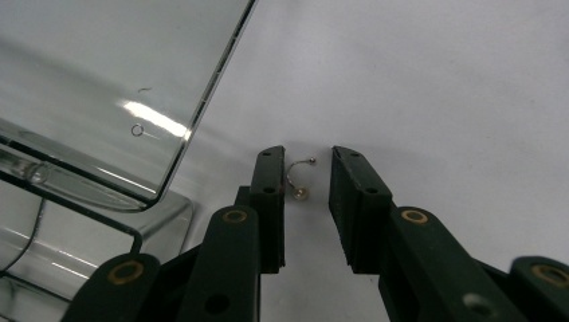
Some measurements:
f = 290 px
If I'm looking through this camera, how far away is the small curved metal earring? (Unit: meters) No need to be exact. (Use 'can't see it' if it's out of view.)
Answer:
Roughly 0.11 metres from the viewpoint.
